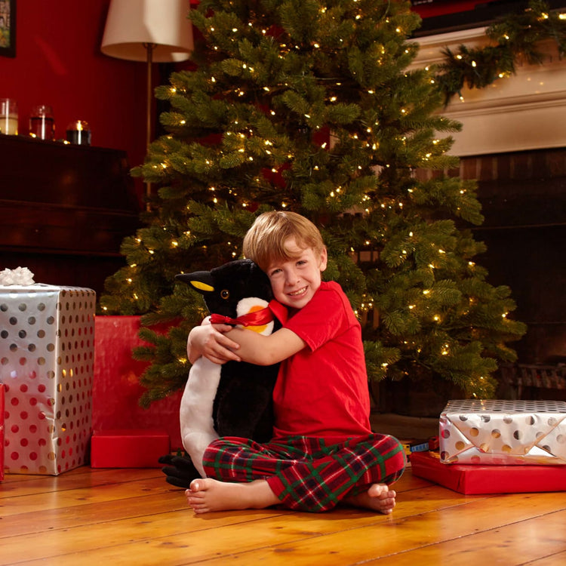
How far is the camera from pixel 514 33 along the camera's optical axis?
2.82 m

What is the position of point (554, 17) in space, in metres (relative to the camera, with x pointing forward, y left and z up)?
(2.73, -0.90, 0.88)

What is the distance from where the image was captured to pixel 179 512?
175 cm

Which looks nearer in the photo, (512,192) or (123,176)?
(512,192)

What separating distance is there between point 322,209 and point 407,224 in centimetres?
26

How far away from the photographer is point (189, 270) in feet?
8.12

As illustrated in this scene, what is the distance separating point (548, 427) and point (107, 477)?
1.11 metres

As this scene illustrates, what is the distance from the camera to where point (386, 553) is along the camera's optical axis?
4.71 feet

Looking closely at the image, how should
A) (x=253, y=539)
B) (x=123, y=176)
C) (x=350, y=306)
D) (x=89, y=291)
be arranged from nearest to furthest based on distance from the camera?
(x=253, y=539) → (x=350, y=306) → (x=89, y=291) → (x=123, y=176)

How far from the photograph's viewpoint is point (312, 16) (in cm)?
231

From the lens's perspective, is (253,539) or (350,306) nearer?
(253,539)

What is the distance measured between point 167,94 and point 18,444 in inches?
42.9

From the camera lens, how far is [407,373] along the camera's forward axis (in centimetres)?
256

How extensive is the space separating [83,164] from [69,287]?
1465 mm

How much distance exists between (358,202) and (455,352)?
0.53 m

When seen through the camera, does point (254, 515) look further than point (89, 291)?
No

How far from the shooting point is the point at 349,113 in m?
2.27

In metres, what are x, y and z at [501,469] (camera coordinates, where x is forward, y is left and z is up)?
(1.95, -0.52, -0.44)

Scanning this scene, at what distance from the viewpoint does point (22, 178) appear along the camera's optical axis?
3359 millimetres

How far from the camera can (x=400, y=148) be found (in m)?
2.30

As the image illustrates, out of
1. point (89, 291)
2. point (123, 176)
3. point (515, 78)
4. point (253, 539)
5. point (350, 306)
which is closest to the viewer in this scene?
point (253, 539)

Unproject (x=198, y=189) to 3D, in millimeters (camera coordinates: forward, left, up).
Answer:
(2396, 247, 271)

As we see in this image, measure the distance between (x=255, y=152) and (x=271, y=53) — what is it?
0.30 meters
